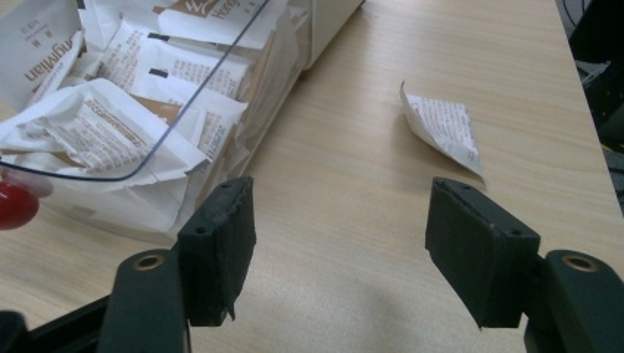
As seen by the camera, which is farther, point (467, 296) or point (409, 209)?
point (409, 209)

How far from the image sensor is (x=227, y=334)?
11.8 cm

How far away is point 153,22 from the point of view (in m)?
0.148

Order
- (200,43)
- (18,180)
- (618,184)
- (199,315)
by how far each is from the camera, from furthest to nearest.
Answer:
(618,184) → (200,43) → (18,180) → (199,315)

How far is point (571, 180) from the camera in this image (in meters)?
0.167

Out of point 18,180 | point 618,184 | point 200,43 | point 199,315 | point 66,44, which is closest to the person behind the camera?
point 199,315

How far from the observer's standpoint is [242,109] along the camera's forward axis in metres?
0.134

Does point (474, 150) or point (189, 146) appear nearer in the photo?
point (189, 146)

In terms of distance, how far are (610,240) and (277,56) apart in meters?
0.174

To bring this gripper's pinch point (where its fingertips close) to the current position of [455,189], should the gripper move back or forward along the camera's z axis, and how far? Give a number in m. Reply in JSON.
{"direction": "back", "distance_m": 0.024}

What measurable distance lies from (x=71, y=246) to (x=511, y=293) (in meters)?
0.162

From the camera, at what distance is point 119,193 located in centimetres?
11.1

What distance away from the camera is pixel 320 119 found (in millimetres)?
191

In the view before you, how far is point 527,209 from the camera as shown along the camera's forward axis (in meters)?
0.155

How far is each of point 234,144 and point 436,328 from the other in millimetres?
108

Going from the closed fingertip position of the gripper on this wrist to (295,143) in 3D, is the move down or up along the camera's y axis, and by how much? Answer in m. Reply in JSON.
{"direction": "up", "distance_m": 0.025}

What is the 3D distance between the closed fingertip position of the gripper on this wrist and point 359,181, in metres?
0.053

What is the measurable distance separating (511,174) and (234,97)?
14.6 cm

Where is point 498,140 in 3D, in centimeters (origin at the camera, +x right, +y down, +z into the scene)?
(10.8, -2.1, 18.5)

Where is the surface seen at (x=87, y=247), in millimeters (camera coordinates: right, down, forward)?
(-97, 31, 137)

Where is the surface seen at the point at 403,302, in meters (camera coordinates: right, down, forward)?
(0.037, 0.050, 0.127)

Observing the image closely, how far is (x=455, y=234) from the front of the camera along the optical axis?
3.26 inches

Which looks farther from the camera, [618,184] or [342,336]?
[618,184]

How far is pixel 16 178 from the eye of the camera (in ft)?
0.359

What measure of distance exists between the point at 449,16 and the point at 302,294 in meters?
0.273

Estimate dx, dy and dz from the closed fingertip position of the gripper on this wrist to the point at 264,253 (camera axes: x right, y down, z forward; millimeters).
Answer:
(-29, 27, 25)
